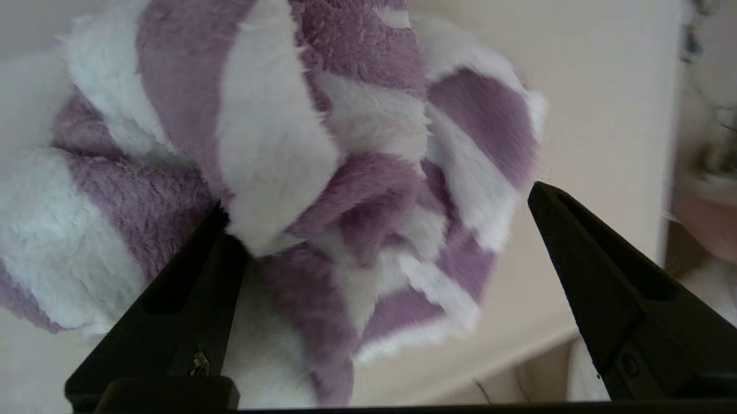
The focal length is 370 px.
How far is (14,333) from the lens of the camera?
132 mm

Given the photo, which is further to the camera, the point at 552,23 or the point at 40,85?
the point at 552,23

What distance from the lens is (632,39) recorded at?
162 mm

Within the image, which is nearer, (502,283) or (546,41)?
(546,41)

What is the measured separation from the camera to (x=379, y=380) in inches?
7.64

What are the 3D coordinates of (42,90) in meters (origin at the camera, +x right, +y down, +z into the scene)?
(-0.096, -0.034, 0.107)

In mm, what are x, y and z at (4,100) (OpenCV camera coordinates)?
(-105, -31, 105)

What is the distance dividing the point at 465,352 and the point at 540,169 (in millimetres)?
107

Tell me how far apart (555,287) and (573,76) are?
0.379ft

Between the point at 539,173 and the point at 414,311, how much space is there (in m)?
0.09

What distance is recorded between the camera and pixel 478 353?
0.21 m

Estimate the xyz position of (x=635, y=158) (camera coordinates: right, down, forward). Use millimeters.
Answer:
(136, -25, 189)

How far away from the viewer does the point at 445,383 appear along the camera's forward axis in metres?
0.21

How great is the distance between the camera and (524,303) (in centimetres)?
20.6

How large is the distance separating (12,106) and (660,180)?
0.28 meters

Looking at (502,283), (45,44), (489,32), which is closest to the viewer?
(45,44)

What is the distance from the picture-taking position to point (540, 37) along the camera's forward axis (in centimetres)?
14.9

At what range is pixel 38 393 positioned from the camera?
144 mm

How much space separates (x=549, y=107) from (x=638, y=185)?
0.08 meters

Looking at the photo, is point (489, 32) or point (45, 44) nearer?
point (45, 44)

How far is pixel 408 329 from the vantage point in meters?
0.18

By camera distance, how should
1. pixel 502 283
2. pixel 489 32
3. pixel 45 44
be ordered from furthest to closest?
1. pixel 502 283
2. pixel 489 32
3. pixel 45 44

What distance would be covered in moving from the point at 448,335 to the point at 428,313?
2.6cm
